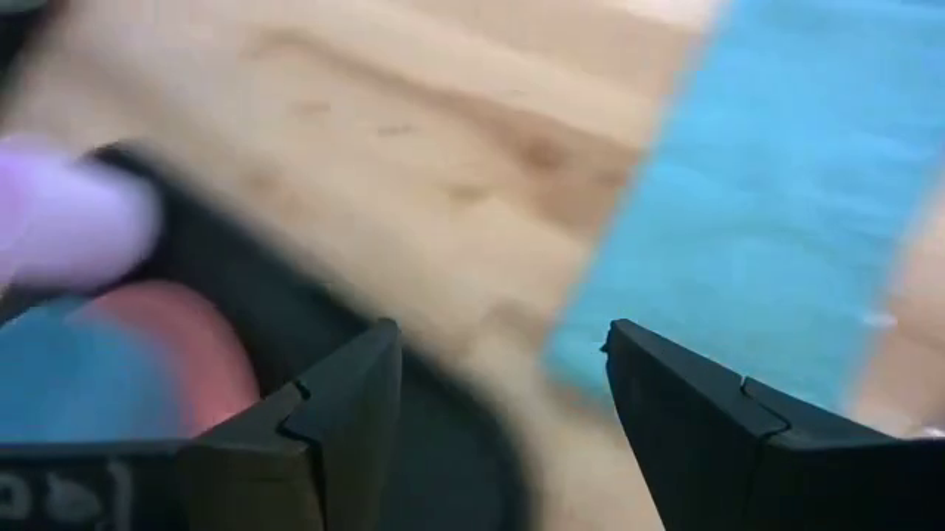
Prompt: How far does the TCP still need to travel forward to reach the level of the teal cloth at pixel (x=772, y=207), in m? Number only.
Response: 0.147

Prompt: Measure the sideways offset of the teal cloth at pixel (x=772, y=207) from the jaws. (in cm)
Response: right 14.6

